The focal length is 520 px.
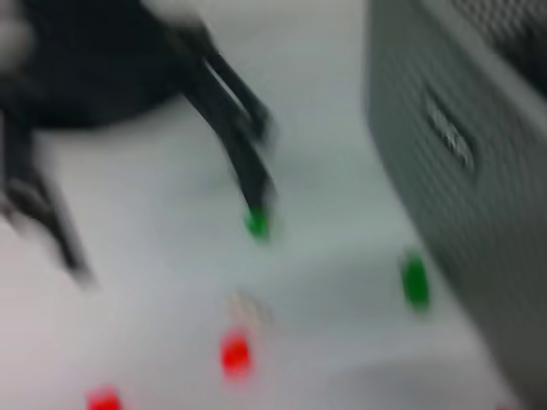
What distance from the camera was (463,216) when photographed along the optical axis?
277 millimetres

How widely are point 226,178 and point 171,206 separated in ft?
0.16

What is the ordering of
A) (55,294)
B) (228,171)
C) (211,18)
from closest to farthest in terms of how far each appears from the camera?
(55,294)
(228,171)
(211,18)

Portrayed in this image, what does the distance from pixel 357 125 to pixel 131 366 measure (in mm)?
249

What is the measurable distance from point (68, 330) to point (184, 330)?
74mm

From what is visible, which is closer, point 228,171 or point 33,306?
point 33,306

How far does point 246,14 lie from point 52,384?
0.39 metres

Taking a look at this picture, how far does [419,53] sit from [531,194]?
0.10 metres

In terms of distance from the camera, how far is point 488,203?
0.821 feet

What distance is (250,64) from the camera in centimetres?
48.3

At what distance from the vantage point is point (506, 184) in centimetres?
23.2

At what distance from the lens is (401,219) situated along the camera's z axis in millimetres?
366

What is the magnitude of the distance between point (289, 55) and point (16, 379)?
0.34m

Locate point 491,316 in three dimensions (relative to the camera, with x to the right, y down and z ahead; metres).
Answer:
(0.115, 0.059, 0.283)

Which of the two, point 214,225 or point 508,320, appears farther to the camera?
point 214,225

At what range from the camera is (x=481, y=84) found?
8.93 inches

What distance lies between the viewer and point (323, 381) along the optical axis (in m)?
0.30

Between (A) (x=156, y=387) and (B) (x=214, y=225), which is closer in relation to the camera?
(A) (x=156, y=387)

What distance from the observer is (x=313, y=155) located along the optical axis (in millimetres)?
408

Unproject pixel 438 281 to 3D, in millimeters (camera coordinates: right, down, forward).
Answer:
(103, 47, 335)

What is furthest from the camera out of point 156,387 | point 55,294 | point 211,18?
point 211,18

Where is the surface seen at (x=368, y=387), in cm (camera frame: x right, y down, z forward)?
(5.2, 10.3, 29.8)

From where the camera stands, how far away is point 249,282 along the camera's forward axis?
34.4 centimetres
